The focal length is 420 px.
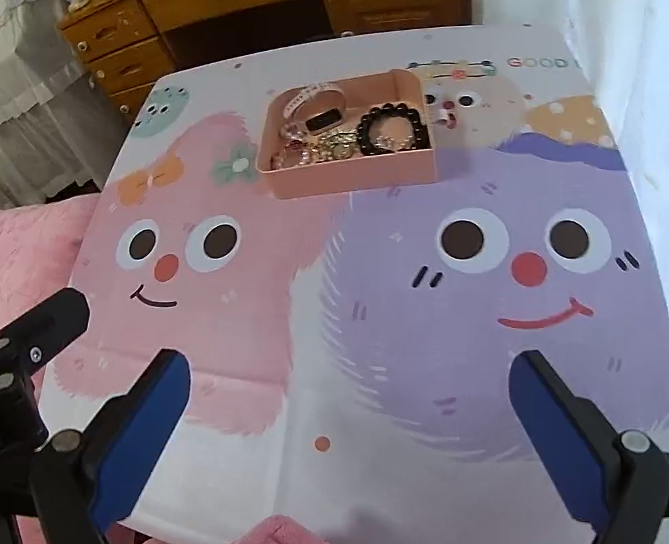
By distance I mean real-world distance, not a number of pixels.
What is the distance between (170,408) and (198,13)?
1145 millimetres

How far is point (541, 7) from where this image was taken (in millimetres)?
484

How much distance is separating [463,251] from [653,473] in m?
0.316

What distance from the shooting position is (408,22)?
35.40 inches

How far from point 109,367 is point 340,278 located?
27.2cm

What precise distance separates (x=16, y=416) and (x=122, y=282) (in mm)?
409

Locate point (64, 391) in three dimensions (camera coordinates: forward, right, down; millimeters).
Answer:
(402, -318, 147)

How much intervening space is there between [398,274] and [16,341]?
1.018ft

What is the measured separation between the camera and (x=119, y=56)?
1.049 m

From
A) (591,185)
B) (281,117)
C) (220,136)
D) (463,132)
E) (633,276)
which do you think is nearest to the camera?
(633,276)

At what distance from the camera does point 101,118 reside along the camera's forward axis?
1.298 metres

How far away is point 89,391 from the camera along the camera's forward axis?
395 millimetres

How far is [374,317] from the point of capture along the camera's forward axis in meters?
0.357

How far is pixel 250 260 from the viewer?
16.35 inches

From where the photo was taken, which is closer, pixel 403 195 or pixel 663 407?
pixel 663 407

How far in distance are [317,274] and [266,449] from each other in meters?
0.167

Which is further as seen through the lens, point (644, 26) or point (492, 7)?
point (492, 7)

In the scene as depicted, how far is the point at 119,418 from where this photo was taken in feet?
0.265

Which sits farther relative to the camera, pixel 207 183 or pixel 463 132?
pixel 207 183

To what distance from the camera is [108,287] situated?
17.76 inches

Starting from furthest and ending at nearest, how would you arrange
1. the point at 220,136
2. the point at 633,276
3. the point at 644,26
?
the point at 220,136 → the point at 633,276 → the point at 644,26

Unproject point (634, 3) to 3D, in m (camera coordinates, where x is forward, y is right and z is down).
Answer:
(0.245, 0.274, -0.238)

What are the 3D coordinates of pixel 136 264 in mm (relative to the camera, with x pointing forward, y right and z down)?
(455, -235, -5)
